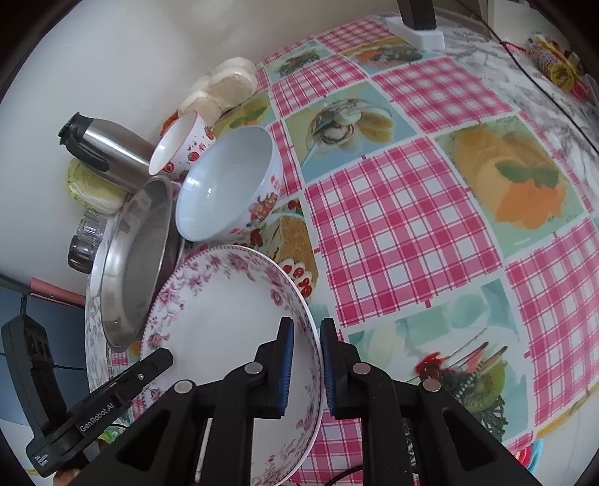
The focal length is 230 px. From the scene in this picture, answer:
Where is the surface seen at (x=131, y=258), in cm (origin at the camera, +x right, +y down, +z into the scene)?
(-27.1, -0.9, 28.7)

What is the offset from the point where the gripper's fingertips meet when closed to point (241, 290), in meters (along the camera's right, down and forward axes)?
(-0.045, -0.017, 0.029)

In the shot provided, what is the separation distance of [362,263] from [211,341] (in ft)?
0.428

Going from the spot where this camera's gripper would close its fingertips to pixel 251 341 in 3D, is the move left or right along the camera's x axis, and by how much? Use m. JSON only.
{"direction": "left", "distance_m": 0.037}

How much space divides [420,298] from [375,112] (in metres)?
0.181

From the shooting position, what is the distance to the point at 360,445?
0.392 feet

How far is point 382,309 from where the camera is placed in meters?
0.144

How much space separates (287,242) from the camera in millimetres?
192

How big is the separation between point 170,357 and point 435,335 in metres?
0.209

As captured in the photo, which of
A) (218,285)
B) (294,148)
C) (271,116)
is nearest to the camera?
(218,285)

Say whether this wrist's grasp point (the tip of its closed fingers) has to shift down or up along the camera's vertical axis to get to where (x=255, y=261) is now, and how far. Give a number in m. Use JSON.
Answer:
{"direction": "up", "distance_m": 0.038}

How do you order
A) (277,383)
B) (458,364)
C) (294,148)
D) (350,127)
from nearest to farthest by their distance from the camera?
(277,383), (458,364), (350,127), (294,148)

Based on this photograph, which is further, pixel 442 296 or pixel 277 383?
pixel 442 296

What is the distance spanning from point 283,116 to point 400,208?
0.195m

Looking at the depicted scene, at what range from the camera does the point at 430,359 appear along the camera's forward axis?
12.1 centimetres

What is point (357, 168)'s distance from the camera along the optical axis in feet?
0.588

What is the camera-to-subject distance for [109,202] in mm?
427

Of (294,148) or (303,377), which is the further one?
(294,148)

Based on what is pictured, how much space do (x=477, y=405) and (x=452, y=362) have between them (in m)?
0.039

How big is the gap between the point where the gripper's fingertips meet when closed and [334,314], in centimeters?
3.6

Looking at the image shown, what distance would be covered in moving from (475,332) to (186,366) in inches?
8.86

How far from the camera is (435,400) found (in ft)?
0.184

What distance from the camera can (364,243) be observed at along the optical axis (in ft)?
0.530

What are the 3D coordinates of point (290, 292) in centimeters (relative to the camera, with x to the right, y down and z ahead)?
(-0.7, 1.6, 12.5)

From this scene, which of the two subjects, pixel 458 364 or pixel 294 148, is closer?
pixel 458 364

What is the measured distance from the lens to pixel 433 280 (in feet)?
0.436

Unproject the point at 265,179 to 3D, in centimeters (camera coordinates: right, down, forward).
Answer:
(-2.6, -5.7, 14.7)
